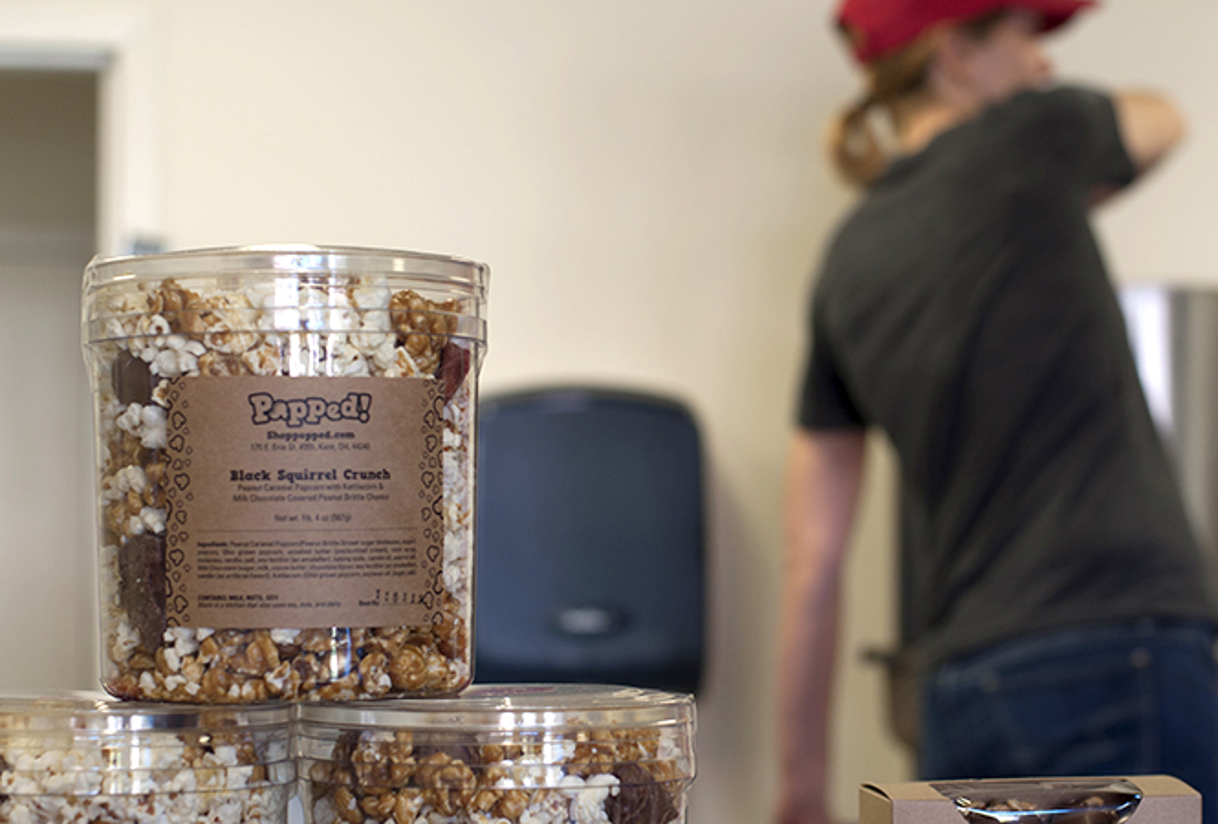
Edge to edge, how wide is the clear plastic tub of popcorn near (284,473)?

15.3 cm

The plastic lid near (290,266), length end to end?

16.7 cm

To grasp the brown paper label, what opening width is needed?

11.2 cm

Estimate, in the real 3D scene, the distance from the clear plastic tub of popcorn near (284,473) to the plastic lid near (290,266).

8.6 cm

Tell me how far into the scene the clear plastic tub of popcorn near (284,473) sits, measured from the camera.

77.8 cm

